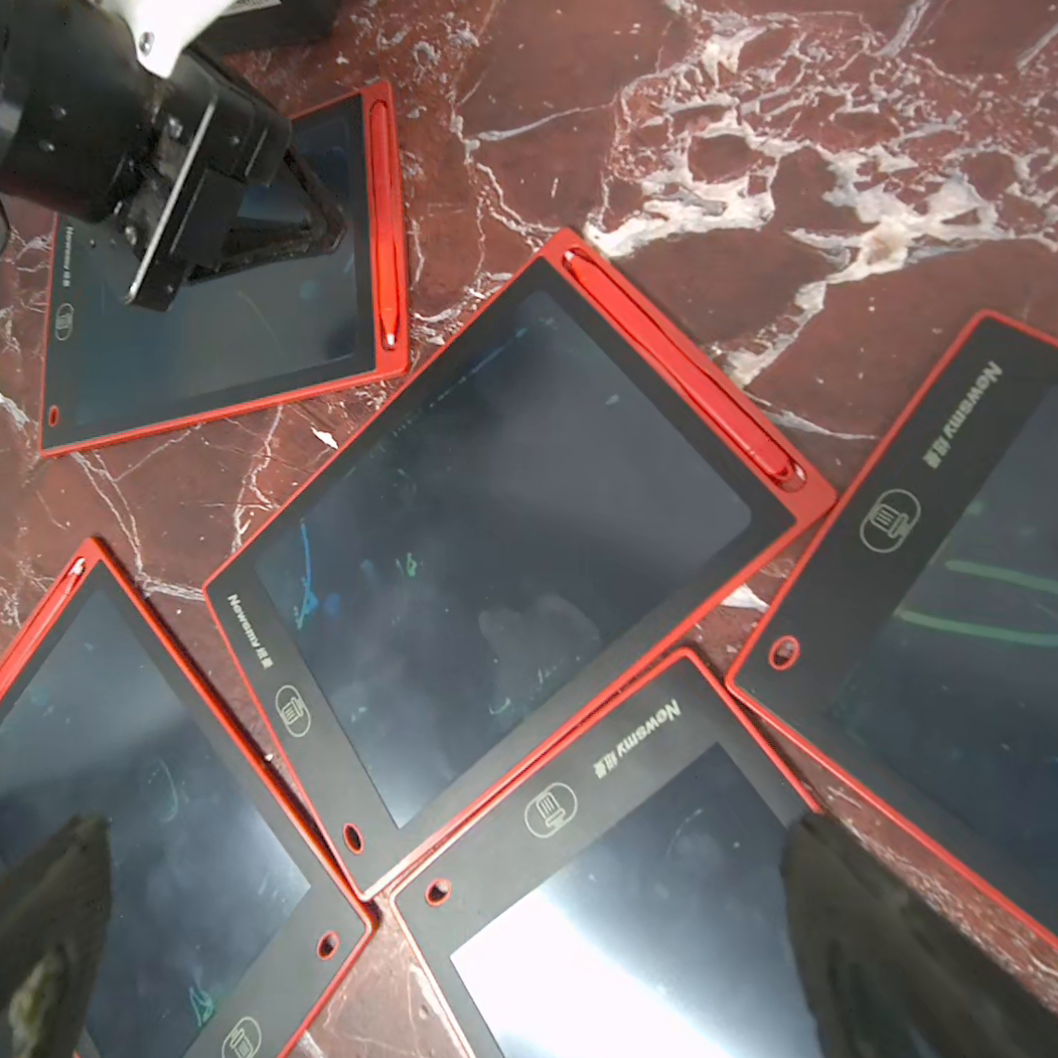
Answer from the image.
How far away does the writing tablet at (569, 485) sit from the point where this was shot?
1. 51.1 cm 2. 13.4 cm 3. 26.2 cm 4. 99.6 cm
3
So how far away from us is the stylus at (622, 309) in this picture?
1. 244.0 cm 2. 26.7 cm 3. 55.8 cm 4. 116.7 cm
2
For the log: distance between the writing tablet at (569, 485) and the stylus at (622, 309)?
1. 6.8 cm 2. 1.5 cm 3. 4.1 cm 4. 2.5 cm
1
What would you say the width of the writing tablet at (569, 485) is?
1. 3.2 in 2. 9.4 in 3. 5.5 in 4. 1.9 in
3
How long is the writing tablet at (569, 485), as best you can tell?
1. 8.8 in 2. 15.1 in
1
